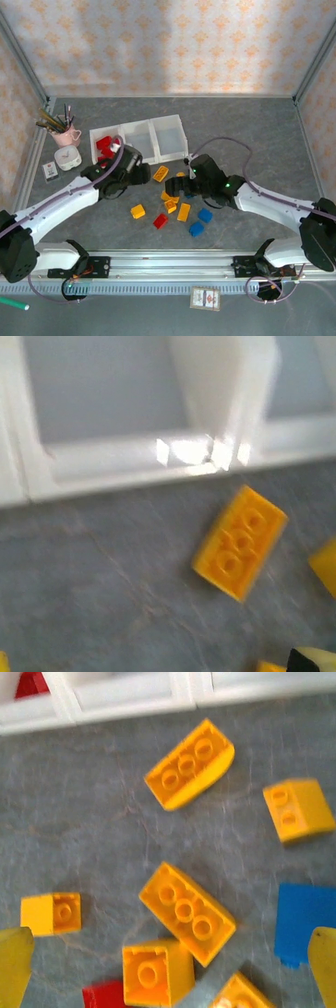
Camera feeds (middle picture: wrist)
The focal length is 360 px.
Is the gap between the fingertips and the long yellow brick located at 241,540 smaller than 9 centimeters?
No.
